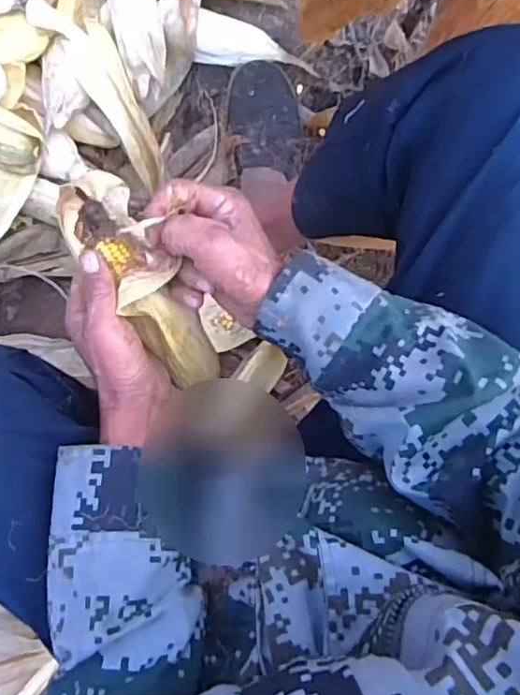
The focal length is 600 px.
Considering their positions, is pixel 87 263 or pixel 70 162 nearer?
pixel 87 263

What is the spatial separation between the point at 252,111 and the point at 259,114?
0.011 meters

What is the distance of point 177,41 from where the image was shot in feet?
2.692

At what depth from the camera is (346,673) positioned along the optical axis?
26.0 centimetres

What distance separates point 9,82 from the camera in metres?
0.797

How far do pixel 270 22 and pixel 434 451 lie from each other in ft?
2.232

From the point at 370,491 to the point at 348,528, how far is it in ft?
0.120

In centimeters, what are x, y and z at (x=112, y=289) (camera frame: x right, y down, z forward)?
(-11.5, -4.5, 46.1)

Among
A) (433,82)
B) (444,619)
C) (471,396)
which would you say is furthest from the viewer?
(433,82)

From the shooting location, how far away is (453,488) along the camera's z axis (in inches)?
15.33

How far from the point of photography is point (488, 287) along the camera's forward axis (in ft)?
1.436

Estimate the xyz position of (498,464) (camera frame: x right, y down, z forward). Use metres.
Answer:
(0.156, 0.076, 0.402)

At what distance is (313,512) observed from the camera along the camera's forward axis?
436 millimetres

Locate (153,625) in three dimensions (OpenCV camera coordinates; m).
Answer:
(-0.074, 0.192, 0.417)

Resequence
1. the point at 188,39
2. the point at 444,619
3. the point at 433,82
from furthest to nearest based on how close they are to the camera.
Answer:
the point at 188,39, the point at 433,82, the point at 444,619

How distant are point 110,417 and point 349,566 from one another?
0.207 m

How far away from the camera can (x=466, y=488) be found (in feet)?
1.277

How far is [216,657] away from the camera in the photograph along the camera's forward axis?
17.27 inches

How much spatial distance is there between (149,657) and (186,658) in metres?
0.026

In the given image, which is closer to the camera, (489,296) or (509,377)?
(509,377)

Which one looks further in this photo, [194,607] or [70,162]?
[70,162]

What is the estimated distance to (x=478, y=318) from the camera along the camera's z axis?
449 mm

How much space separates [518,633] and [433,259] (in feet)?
0.875
